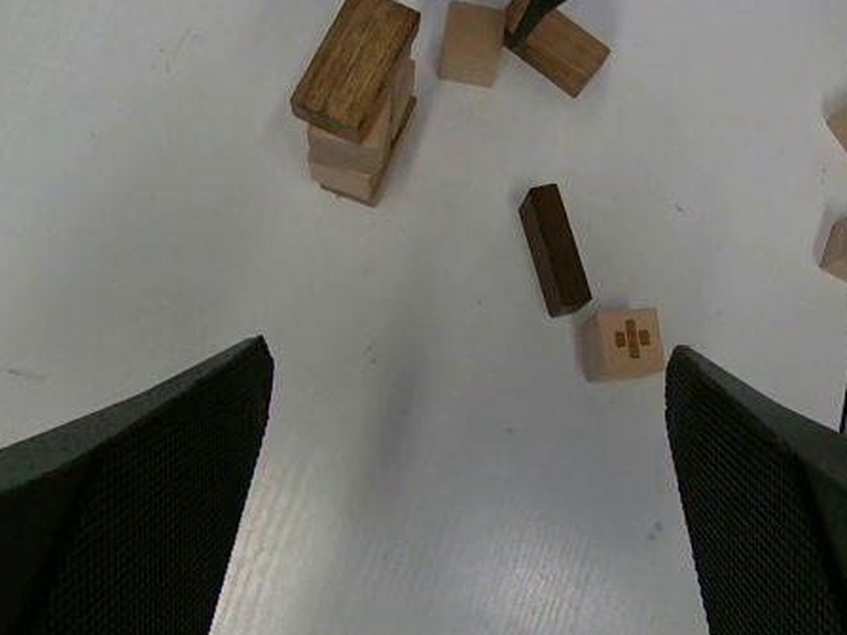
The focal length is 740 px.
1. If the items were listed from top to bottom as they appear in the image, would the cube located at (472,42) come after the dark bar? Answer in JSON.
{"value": "no"}
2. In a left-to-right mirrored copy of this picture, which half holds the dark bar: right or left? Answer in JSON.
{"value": "left"}
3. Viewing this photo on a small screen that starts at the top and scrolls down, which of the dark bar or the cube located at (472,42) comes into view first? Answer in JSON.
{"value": "the cube"}
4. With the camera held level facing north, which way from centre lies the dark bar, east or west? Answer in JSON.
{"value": "east"}
